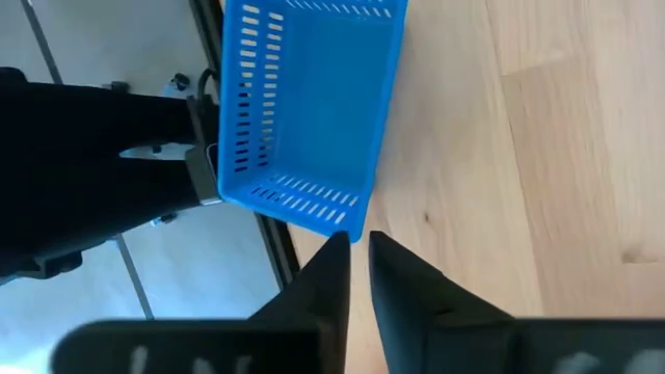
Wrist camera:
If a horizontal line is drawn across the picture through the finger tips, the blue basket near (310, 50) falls above it.
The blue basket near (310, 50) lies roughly 7.6 inches from the fingertips.
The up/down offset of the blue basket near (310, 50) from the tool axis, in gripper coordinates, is 2.5 inches up.
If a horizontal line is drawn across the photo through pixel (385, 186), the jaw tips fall below it.
